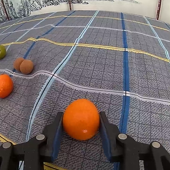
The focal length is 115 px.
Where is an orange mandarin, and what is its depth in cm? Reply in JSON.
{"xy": [81, 119], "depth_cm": 9.7}
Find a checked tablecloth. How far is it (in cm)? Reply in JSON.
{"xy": [137, 74], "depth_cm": 16.6}
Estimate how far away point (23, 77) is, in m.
0.183
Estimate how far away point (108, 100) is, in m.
0.142
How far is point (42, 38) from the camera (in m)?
0.254
